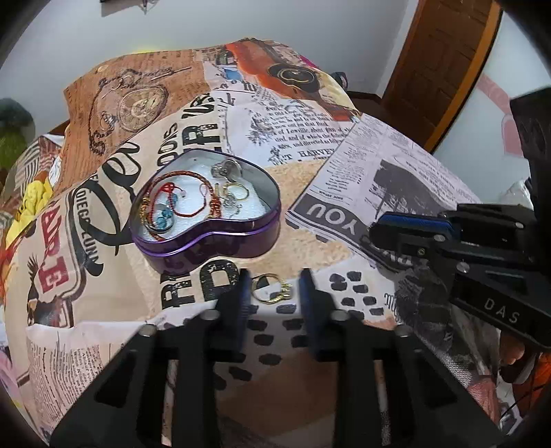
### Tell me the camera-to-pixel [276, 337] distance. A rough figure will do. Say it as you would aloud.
Ten centimetres.

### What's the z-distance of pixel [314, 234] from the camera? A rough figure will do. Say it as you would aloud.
Sixteen centimetres.

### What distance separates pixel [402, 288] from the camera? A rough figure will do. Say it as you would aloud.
Twelve centimetres.

